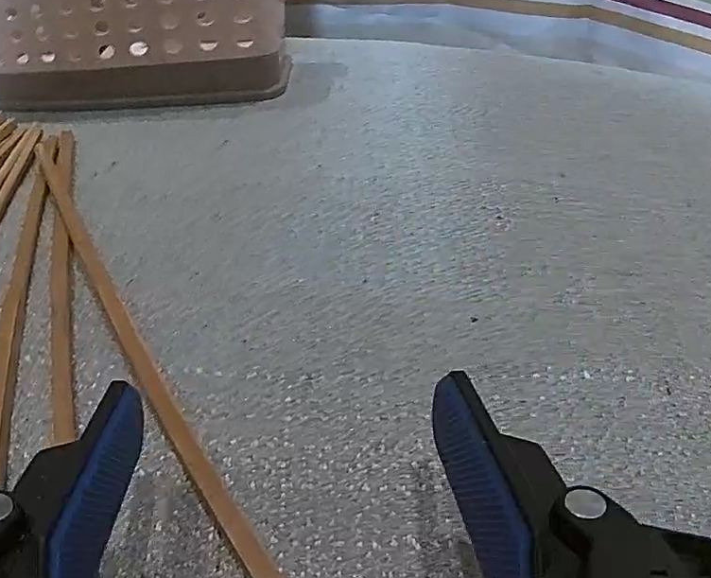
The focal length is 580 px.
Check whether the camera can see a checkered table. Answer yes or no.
no
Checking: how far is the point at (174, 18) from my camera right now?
265 millimetres
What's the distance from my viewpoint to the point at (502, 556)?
80 millimetres
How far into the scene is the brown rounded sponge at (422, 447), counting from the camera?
not in this picture
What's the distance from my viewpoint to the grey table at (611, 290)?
195 millimetres
